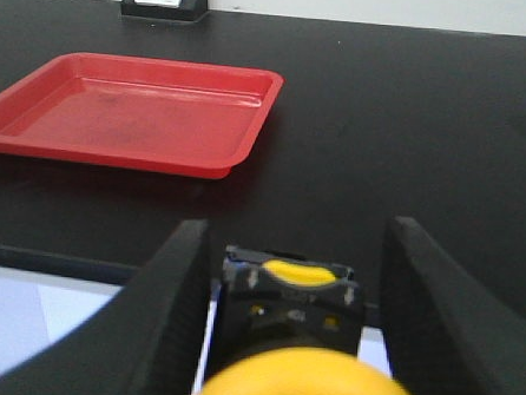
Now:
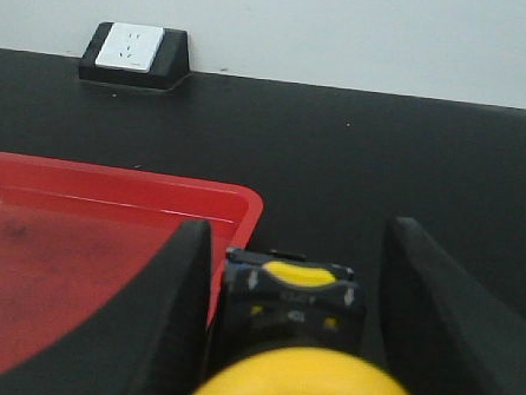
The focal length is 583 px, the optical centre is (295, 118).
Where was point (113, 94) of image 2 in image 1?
[152, 25]
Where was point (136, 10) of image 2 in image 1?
out of view
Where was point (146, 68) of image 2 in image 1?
[177, 4]
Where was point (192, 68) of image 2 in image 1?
[211, 7]
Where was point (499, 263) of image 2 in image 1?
[447, 115]
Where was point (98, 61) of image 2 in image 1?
[137, 0]
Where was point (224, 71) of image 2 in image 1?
[237, 9]
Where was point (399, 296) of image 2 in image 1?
on the gripper
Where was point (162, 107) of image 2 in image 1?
[192, 33]
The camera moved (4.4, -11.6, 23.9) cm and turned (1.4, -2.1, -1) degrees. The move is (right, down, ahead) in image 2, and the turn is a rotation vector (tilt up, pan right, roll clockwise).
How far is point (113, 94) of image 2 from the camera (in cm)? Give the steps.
Same point in image 1: (152, 25)
Lens distortion: small
Without the rotation = (152, 25) rotated by (-1.4, 2.1, 1) degrees = (176, 38)
Shift in x = 176 - 113 = 63 px
Pixels from centre = 176 - 295 = -119 px
Depth = (focal length * move right - pixels from centre * move ahead) / shift = (583 * 4.4 - (-119) * 23.9) / 63 = (2565.2 - (-2844.1)) / 63 = 5409.3 / 63 = 85.9 cm
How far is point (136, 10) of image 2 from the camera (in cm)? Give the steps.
Same point in image 1: out of view, so can't triangulate
Depth ~ 94.8 cm
